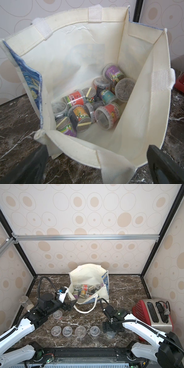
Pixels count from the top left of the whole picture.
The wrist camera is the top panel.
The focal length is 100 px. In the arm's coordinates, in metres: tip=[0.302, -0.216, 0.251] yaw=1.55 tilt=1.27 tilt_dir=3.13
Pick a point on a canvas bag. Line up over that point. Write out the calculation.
Canvas bag: at (79, 52)
Going straight down, the gripper lands at: (98, 158)
Offset right in the image ≈ -0.062 m
Offset up in the image ≈ 0.301 m
Image right, in the arm's axes = (cos(yaw), sin(yaw)) = (cos(1.55), sin(1.55)) = (0.021, 1.000)
Image up, in the arm's axes = (-sin(yaw), cos(yaw)) = (-1.000, 0.021)
Move = offset right × image right + offset up × image up = -0.062 × (0.021, 1.000) + 0.301 × (-1.000, 0.021) = (-0.302, -0.056) m
Target = tip + move = (0.302, -0.216) + (-0.302, -0.056) = (0.000, -0.272) m
Distance to move = √((-0.302)² + (-0.056)²) = 0.307 m
Lined up to begin with (within 0.02 m)? 0.307 ≥ 0.02, so no
